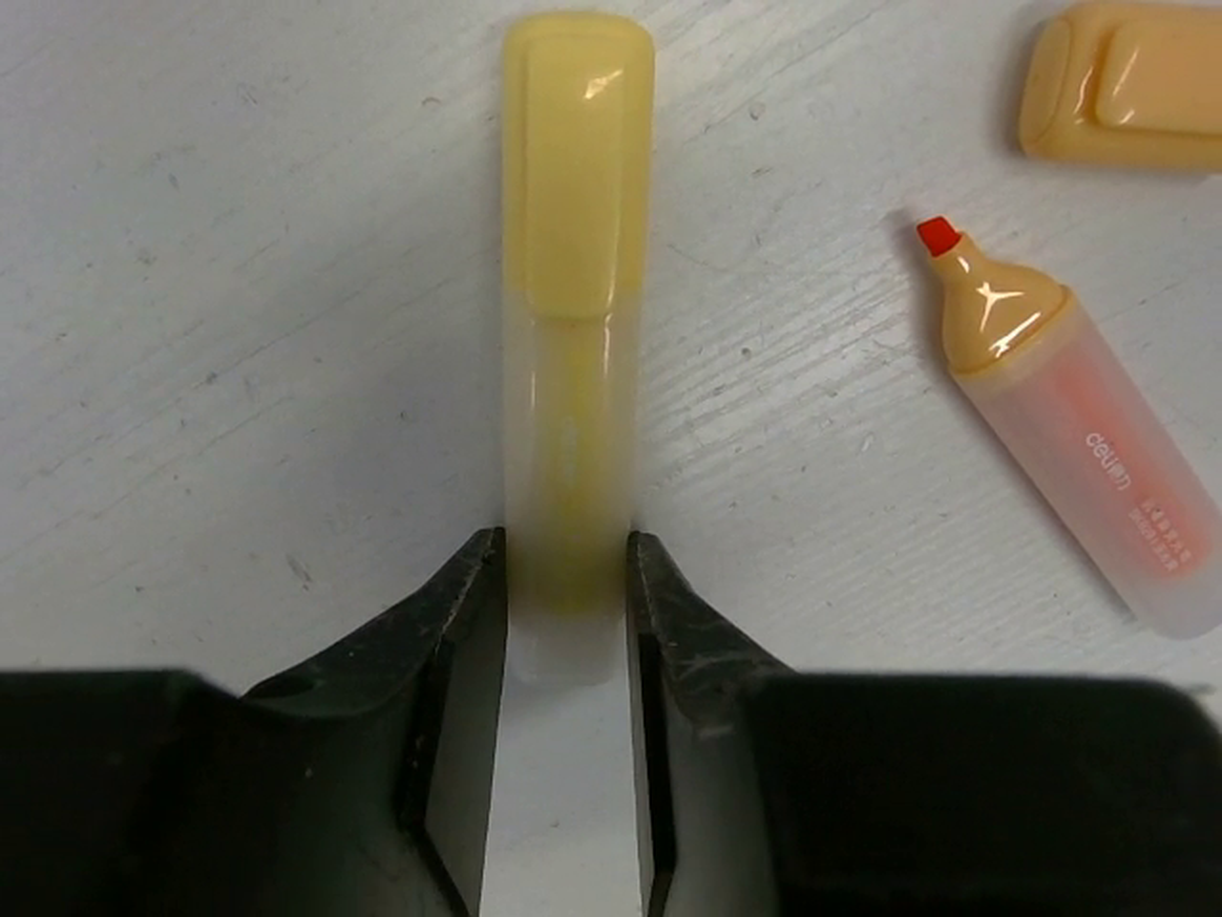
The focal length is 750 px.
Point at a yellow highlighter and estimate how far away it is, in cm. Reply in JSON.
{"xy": [579, 67], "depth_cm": 11.2}
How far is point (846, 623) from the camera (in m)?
0.160
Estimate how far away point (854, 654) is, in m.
0.163
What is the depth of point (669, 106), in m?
0.125
